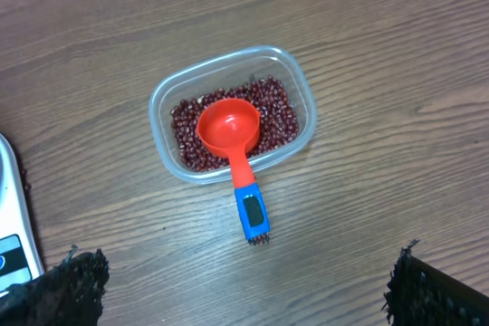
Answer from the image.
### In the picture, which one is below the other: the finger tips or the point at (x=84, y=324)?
the point at (x=84, y=324)

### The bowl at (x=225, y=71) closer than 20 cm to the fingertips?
nope

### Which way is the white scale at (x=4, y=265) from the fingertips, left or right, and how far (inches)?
10.7 in left

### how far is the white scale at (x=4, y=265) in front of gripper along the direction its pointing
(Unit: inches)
6.7 in

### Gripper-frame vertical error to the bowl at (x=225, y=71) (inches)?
1.1 in up

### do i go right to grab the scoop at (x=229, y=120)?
nope

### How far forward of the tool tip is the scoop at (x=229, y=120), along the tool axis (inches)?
9.5 in

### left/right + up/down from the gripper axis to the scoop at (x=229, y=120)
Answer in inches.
1.0 in left and 0.9 in down

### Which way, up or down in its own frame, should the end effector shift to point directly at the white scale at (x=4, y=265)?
down

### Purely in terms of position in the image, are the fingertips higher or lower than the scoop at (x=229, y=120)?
lower

